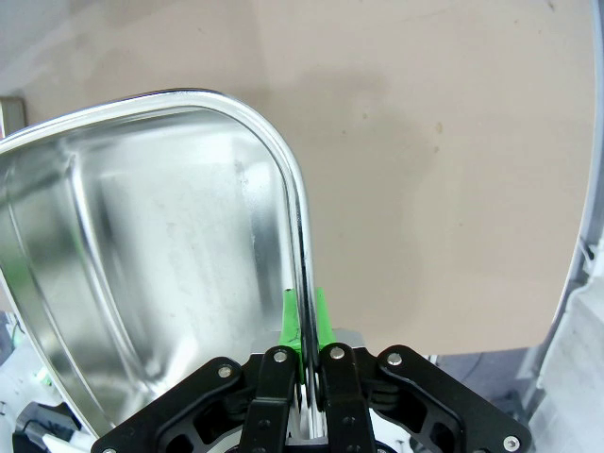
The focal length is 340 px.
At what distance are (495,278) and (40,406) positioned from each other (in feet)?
3.66

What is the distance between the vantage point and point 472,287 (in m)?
0.38

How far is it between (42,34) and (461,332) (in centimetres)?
68.0

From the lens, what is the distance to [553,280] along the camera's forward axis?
1.204 feet

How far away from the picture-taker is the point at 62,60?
0.31 metres

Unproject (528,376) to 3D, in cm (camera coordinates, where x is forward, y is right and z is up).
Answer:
(142.7, 120.0, -75.7)

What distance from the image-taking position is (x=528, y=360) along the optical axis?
139.8cm

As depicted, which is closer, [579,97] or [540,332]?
[579,97]

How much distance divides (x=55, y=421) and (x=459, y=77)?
117.3 cm

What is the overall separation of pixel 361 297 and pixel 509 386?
1.67 m

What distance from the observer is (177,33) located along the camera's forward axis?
0.30m

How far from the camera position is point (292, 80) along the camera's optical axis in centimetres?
31.3

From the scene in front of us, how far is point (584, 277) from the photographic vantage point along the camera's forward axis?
3.795ft

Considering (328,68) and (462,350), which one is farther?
(462,350)

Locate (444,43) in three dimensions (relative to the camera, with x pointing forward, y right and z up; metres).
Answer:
(0.287, 0.144, 0.192)

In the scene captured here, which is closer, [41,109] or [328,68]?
[328,68]

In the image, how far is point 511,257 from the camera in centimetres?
36.0

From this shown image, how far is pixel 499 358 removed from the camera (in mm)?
1391

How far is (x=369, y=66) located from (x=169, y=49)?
0.21m

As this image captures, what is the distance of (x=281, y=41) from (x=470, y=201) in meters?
0.26

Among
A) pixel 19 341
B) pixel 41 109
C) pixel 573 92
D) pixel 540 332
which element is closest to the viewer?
pixel 573 92

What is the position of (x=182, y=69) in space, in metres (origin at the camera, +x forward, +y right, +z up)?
(0.313, -0.125, 0.171)

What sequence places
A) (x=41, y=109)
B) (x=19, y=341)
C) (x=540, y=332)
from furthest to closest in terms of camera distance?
(x=19, y=341) > (x=540, y=332) > (x=41, y=109)
